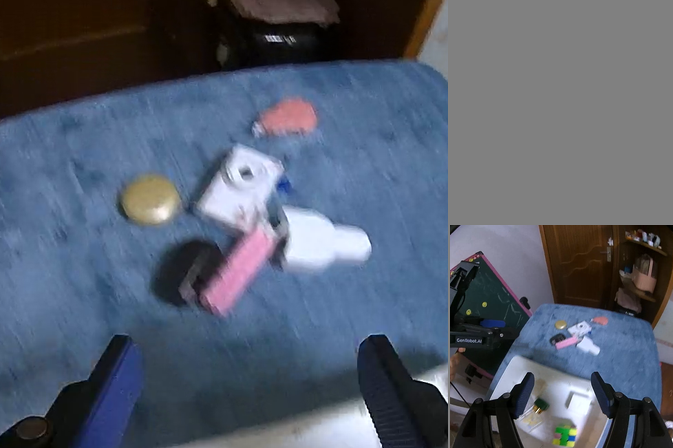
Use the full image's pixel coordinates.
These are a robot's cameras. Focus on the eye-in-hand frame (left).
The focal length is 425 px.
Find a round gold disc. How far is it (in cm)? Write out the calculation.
Position in the image: (150, 200)
Opposite edges: (127, 218), (173, 184)
Size in pixels = √((173 − 127)² + (218 − 184)²) = 57 px
Real size ≈ 5.4 cm
Distance = focal length × real size ÷ size in pixels = 425 × 5.4 ÷ 57 = 40.3 cm
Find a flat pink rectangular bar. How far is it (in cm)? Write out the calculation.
Position in the image: (240, 273)
Opposite edges: (208, 310), (270, 226)
Size in pixels = √((270 − 208)² + (310 − 226)²) = 104 px
Real size ≈ 9.2 cm
Distance = focal length × real size ÷ size in pixels = 425 × 9.2 ÷ 104 = 37.6 cm
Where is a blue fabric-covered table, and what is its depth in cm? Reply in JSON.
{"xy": [78, 202], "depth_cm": 39.0}
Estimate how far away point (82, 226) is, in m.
0.377
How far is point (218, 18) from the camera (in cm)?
123.5
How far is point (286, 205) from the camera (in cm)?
41.3
